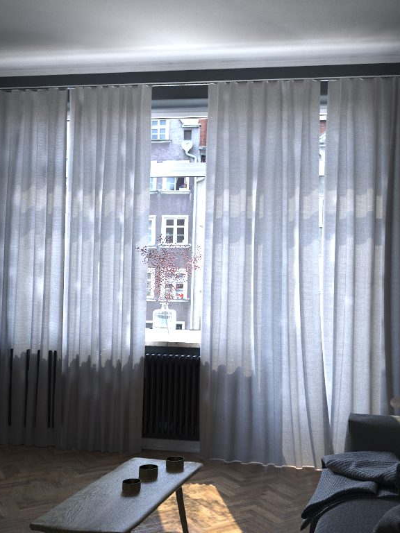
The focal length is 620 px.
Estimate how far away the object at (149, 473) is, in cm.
231.1
